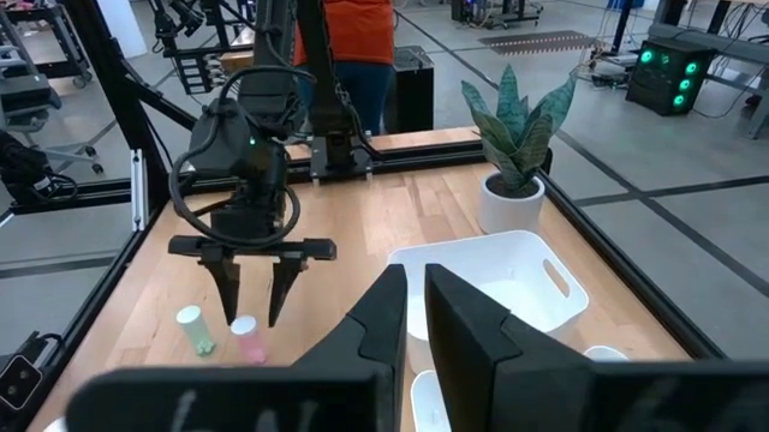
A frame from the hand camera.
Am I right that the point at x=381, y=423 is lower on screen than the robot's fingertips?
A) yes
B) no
A
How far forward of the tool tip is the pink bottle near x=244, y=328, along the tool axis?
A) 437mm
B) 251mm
B
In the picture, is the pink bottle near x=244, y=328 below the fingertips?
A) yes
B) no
A
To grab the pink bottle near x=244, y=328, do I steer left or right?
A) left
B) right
A
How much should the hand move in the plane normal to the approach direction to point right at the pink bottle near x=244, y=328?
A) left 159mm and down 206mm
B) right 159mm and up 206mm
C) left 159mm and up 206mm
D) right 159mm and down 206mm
A
